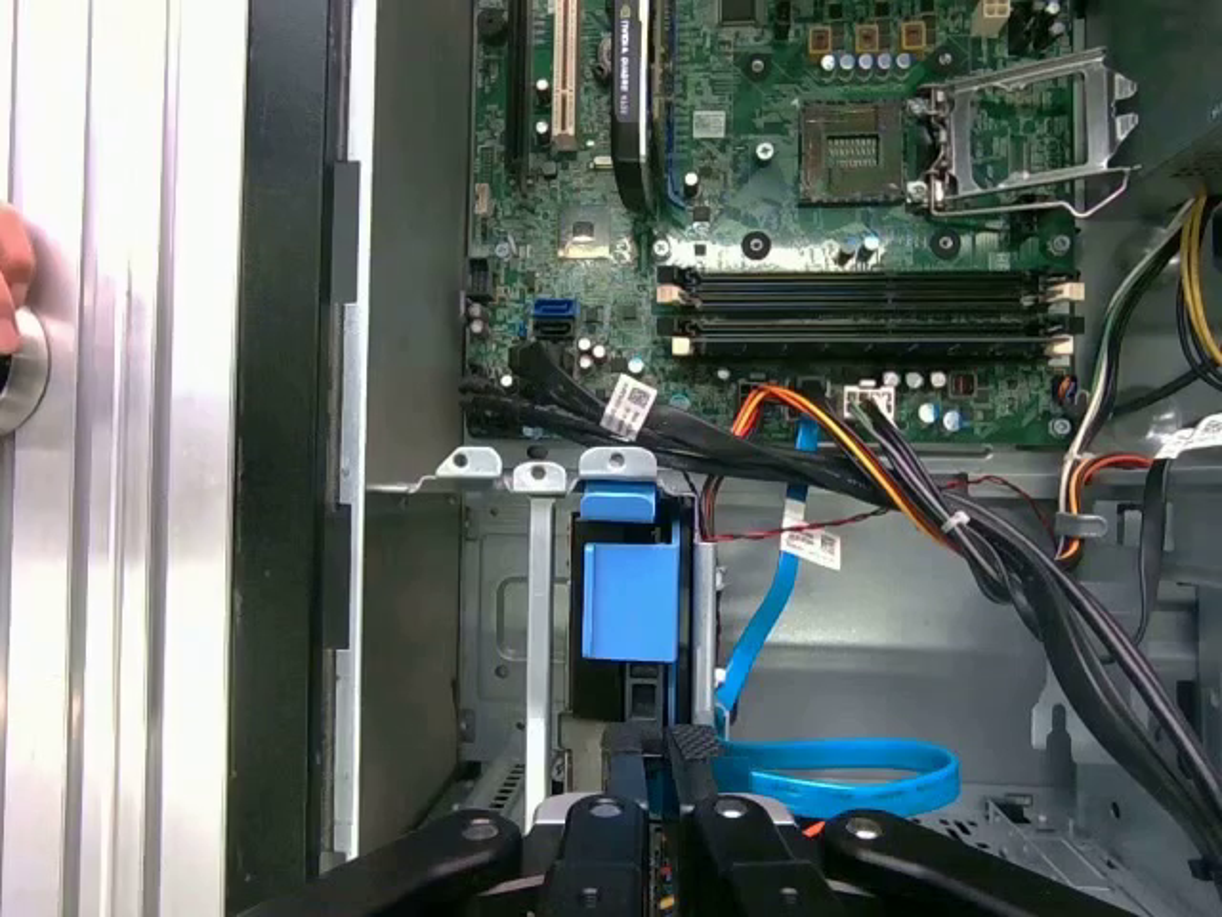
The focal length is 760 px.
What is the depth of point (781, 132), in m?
0.309
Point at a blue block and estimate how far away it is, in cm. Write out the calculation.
Pixel: (631, 625)
Endpoints: (631, 545), (631, 660)
Apparent size = 660 − 545 = 115 px
True size ≈ 2.5 cm
Distance = focal length × true size ÷ apparent size = 760 × 2.5 ÷ 115 = 16.5 cm
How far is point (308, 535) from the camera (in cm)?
16.1
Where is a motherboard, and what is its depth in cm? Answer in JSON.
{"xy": [715, 211], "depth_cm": 31.1}
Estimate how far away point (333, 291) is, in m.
0.165
